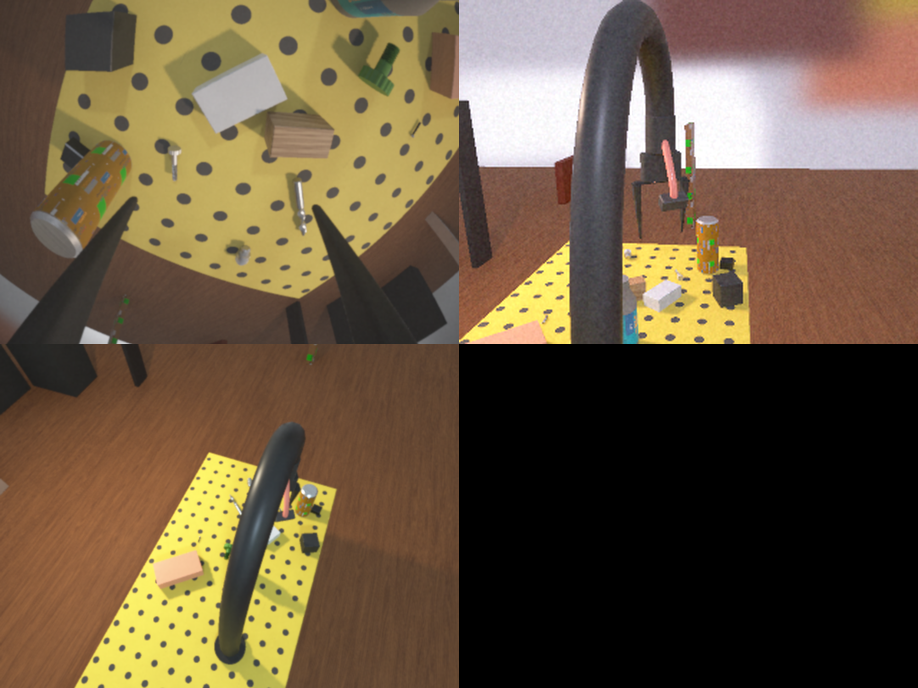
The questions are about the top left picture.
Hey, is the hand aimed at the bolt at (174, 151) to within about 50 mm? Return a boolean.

false

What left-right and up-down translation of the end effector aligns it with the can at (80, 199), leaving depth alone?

left 118 mm and down 34 mm

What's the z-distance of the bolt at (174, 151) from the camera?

237 mm

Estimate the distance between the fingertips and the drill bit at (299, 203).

191 mm

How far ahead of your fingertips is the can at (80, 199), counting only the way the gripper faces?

39 mm

